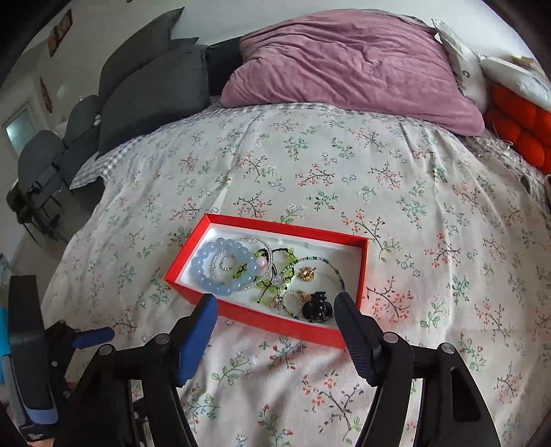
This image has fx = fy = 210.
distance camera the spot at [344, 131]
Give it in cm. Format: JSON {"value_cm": 34.3}
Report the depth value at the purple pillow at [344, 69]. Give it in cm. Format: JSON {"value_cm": 40.8}
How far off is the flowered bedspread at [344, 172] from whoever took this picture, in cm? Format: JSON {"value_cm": 30.7}
